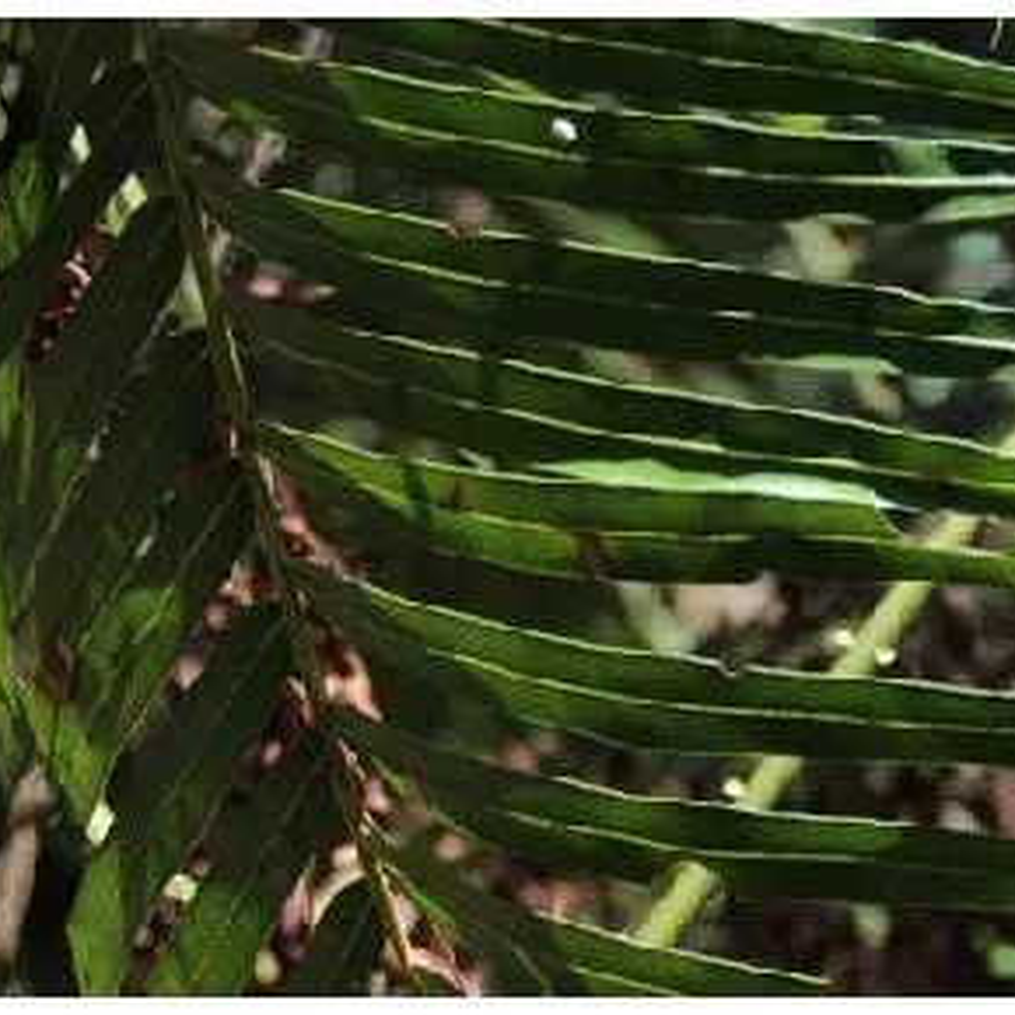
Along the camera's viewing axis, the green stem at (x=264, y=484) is 615 mm out.
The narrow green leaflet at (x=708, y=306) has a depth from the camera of 592 mm.
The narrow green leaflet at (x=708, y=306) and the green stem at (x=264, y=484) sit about 62 mm from each other.
